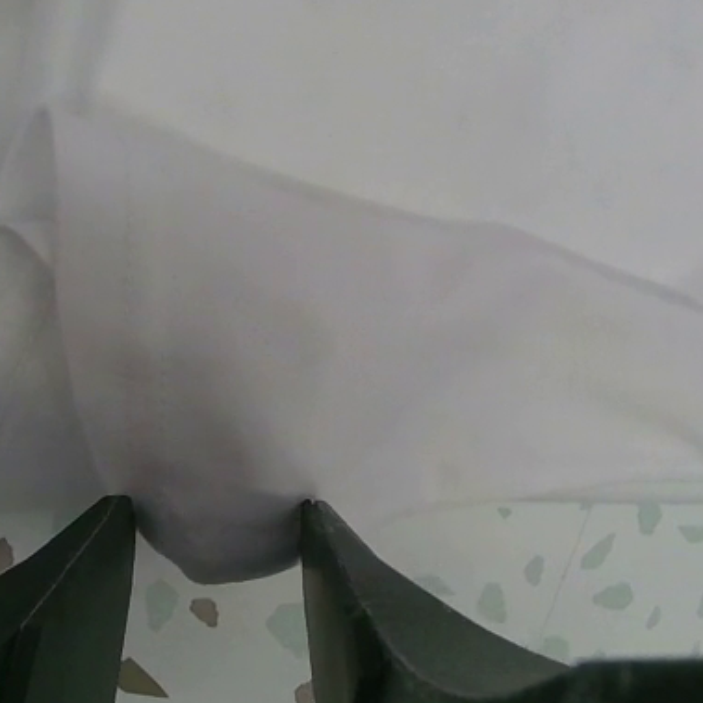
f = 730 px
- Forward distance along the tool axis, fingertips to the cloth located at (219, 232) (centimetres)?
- 4.7 centimeters along the approach axis.
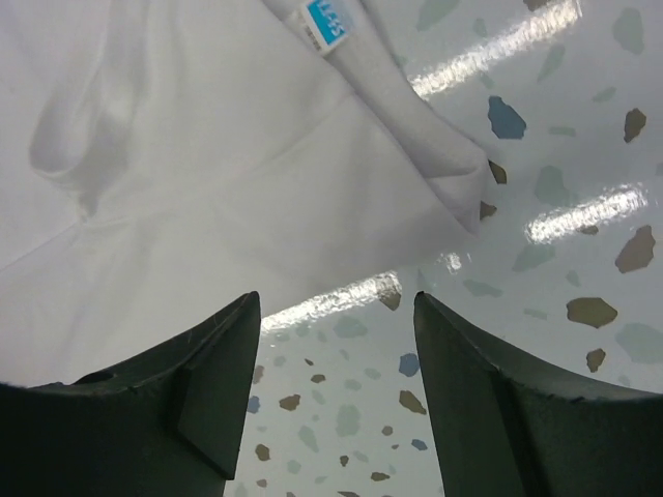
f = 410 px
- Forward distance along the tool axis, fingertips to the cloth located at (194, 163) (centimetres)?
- 10.8 centimeters along the approach axis.
